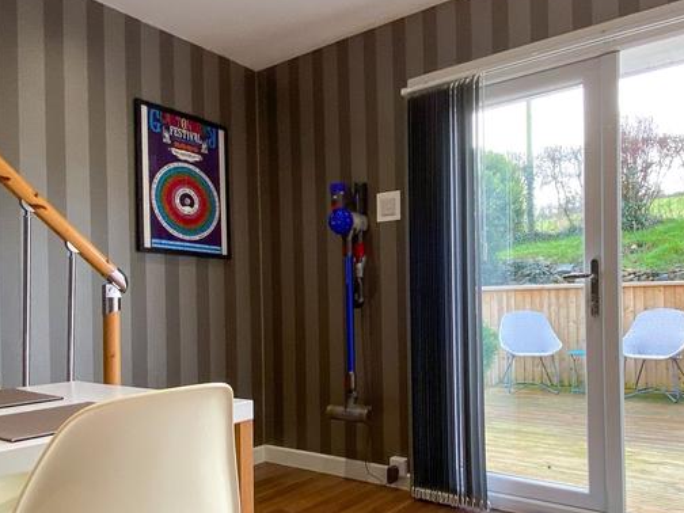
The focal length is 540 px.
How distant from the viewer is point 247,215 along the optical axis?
3.50 meters

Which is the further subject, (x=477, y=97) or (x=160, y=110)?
(x=160, y=110)

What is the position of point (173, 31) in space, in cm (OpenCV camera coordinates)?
(-89, -120, 321)

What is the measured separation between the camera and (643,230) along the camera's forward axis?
2820mm

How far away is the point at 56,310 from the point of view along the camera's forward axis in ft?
8.74

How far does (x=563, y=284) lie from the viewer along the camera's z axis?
2.31m

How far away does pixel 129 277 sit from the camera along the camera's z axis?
2.94 meters

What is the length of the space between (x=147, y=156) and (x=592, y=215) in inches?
88.5

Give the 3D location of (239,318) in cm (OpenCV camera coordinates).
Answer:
(-61, 40, 340)

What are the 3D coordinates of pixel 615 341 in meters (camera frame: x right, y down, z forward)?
(1.14, 0.36, 2.08)

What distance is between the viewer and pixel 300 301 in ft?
10.7

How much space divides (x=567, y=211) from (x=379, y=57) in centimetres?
134

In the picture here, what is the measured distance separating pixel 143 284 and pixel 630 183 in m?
2.59

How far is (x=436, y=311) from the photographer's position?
8.38ft

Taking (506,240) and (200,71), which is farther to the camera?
(200,71)

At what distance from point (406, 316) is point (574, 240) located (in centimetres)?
94

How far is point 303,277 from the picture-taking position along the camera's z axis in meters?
3.25

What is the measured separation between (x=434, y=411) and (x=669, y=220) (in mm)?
1864

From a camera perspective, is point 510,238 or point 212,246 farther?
point 212,246

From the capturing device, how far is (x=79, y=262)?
2.77 m

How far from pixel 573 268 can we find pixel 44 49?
8.52 ft
